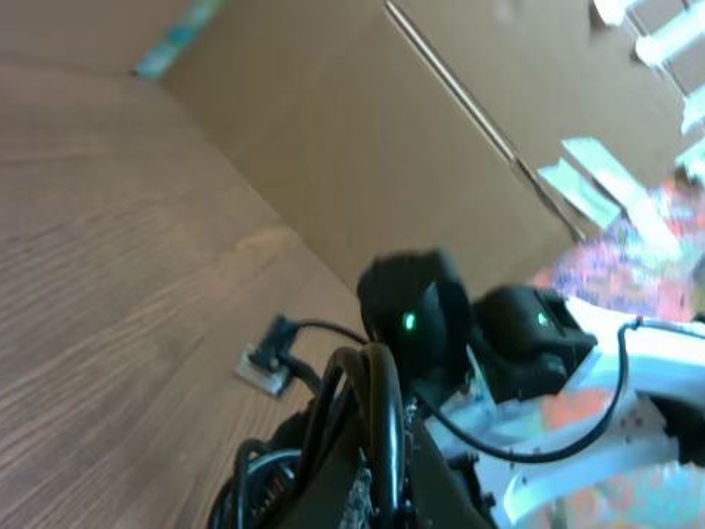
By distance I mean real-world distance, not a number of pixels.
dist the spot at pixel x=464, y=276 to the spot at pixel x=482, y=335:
69 centimeters
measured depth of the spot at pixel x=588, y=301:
100 centimeters
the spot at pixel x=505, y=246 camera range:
97 centimeters
